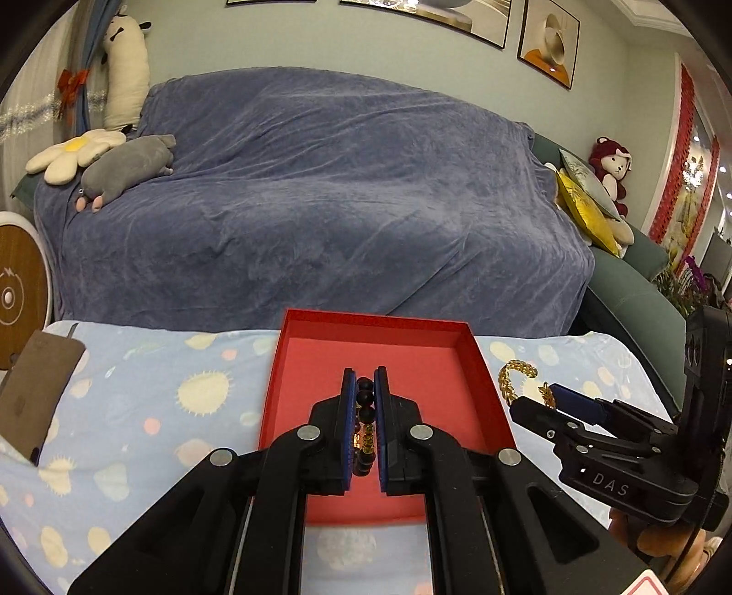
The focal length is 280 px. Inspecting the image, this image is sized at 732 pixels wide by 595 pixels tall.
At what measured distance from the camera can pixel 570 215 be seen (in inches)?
43.72

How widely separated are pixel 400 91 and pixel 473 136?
40.8cm

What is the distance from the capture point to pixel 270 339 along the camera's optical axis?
35.4 cm

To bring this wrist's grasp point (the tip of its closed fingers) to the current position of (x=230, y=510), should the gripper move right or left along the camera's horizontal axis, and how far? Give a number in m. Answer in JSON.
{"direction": "left", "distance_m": 0.034}

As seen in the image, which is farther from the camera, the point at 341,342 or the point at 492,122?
the point at 492,122

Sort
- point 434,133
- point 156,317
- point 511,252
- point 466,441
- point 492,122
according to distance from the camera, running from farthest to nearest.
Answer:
1. point 492,122
2. point 434,133
3. point 511,252
4. point 156,317
5. point 466,441

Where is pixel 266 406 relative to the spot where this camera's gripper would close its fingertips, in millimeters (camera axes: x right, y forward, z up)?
(-91, 102, -54)

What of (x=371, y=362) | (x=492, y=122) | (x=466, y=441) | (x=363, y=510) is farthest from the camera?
(x=492, y=122)

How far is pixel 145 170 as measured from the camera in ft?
2.331

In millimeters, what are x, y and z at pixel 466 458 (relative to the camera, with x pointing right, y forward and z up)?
(28, 69, -43)

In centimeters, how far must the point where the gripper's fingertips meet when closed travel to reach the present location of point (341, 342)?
24.2

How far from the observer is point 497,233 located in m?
0.851

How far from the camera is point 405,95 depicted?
1027mm

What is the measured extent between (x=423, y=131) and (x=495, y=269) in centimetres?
68.1

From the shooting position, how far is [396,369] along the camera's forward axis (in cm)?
34.9

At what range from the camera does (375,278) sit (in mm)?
779

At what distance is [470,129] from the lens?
3.654ft

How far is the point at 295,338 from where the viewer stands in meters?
0.360

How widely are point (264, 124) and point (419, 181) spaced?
0.659 metres

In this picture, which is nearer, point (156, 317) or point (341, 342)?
point (341, 342)

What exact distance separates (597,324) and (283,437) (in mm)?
1267

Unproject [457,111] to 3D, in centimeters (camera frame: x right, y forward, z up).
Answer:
(43.8, 109.5, 96.0)

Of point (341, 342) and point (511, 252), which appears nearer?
point (341, 342)

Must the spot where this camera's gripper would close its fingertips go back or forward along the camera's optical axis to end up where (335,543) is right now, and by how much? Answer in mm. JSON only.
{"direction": "forward", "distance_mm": 50}

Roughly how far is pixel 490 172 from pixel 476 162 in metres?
0.080

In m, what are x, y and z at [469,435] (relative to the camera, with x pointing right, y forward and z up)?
(0.116, 0.286, -0.145)

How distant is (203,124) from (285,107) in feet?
1.310
